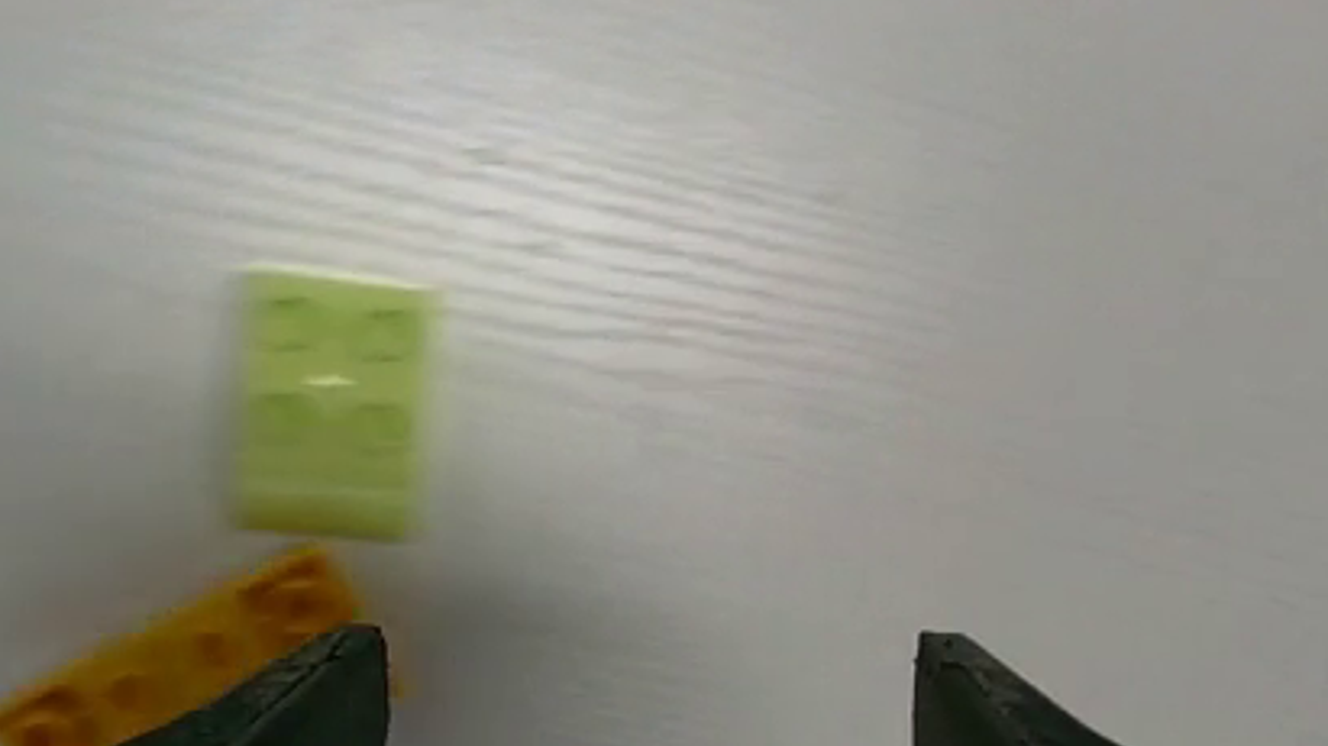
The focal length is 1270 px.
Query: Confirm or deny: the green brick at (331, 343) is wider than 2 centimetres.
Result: Yep.
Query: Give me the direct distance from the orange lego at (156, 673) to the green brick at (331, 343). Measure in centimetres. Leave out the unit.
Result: 6.3
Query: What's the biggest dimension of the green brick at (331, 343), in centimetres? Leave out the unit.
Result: 4.7
